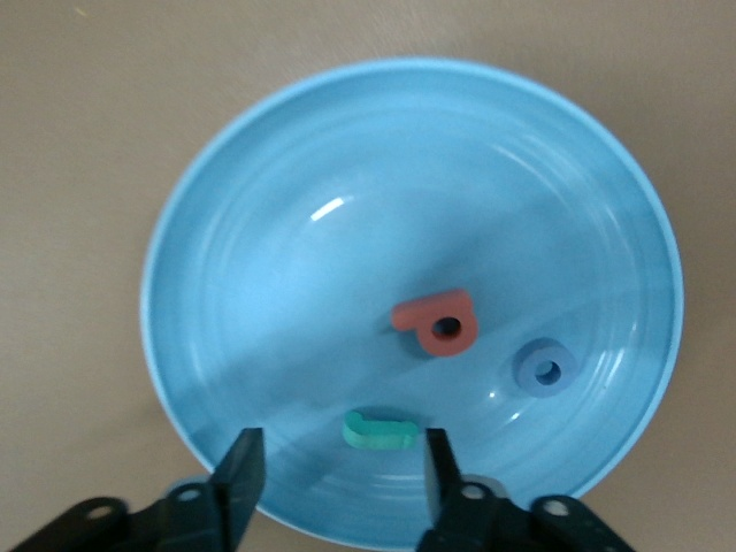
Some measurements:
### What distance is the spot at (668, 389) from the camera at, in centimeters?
About 19.6 centimeters.

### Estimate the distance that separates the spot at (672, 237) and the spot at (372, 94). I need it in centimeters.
About 11.2 centimeters.

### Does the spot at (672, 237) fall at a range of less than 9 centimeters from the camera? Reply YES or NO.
NO.

